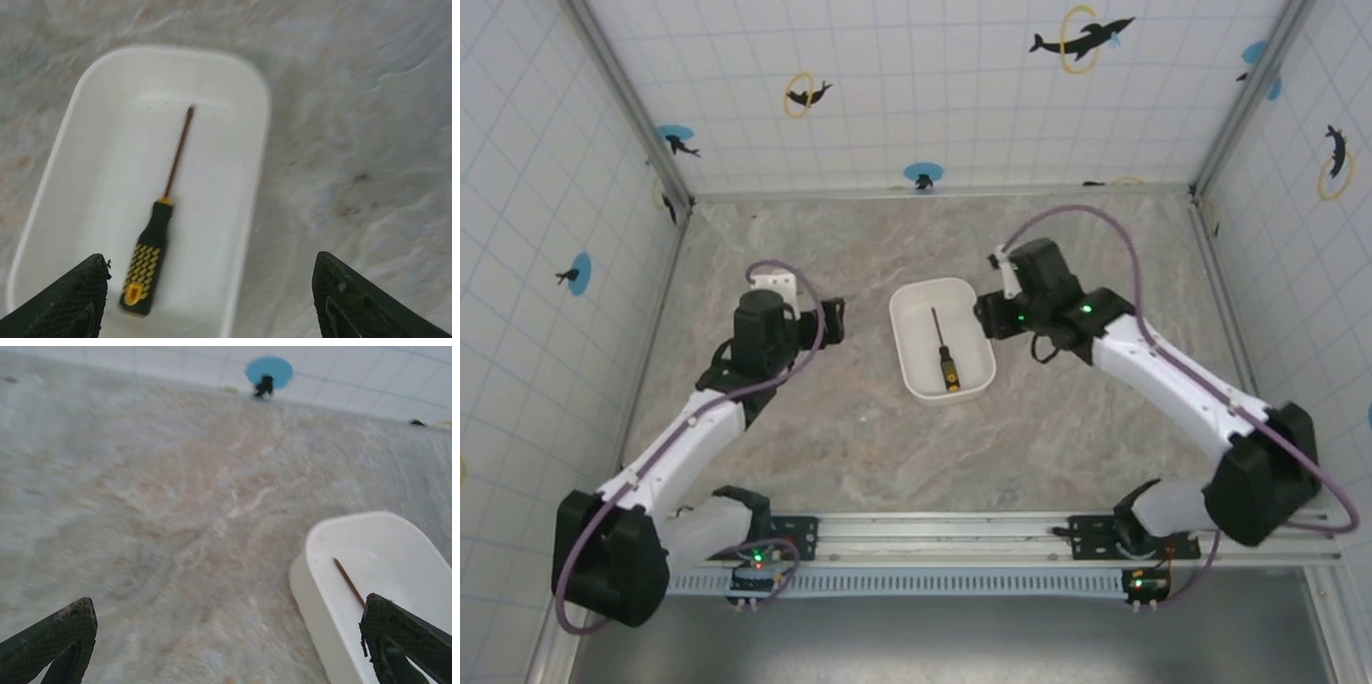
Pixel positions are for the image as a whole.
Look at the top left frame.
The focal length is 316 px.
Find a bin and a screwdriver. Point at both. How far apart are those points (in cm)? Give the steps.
Bin: pixel (258, 114), depth: about 23.6 cm
Screwdriver: pixel (153, 239), depth: about 25.8 cm
Offset in the image plane: about 12.9 cm
Depth offset = 25.8 - 23.6 = 2.2 cm
Distance = sqrt(offset in the image plane^2 + depth offset^2) = sqrt(12.9^2 + 2.2^2) = 13.1 cm
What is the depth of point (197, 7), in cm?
35.5
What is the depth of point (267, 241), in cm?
26.8
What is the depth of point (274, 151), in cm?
29.1
